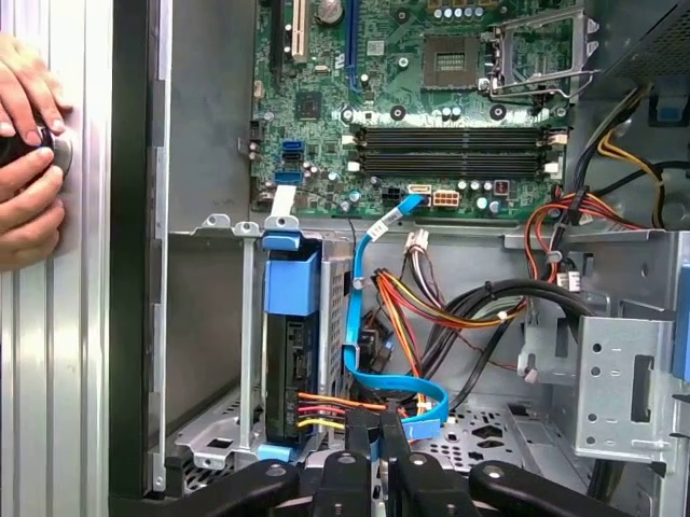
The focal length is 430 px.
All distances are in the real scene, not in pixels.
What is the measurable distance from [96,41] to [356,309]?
0.356m

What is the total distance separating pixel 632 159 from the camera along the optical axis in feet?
0.855

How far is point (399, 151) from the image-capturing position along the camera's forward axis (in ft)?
1.086

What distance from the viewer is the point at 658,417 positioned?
177mm

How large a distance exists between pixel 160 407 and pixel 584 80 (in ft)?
1.094

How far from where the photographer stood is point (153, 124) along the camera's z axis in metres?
0.205

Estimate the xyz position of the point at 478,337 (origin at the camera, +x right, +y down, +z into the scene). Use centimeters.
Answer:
(10.7, 5.9, 34.2)

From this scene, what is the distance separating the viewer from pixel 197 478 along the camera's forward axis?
21.6cm

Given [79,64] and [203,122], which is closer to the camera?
[203,122]

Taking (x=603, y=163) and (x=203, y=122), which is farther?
(x=603, y=163)

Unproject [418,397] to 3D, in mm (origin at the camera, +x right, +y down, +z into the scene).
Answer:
(48, 88, 279)

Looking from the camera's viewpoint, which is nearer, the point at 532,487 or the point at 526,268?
the point at 532,487

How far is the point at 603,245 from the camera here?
0.244 meters

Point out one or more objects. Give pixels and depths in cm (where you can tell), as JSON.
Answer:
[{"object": "looped blue flat cable", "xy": [416, 387]}, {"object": "disk", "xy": [289, 361], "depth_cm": 21.4}]

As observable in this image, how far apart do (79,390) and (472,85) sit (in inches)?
17.81

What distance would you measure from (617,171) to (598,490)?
228 millimetres

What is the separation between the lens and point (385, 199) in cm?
33.4

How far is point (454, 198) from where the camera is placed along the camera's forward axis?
31.7 centimetres
